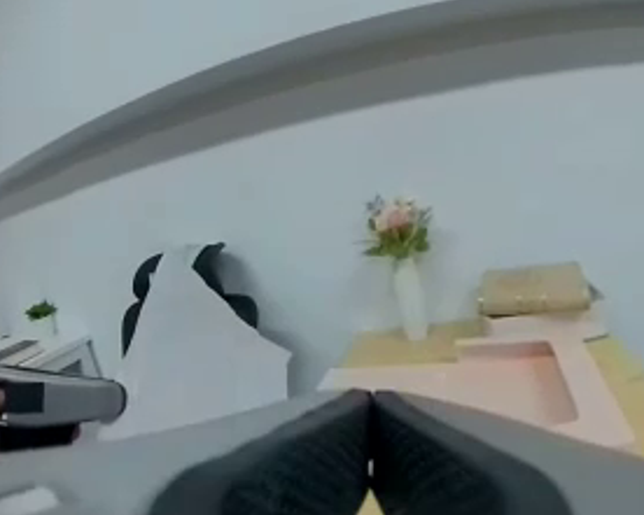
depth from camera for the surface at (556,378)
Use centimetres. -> 53.0
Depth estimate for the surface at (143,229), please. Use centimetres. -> 117.6
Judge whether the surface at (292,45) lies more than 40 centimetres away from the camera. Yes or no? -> yes
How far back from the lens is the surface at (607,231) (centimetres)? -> 70.9
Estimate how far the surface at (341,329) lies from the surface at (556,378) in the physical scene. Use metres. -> 0.592
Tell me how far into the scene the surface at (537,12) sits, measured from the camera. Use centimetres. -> 63.2
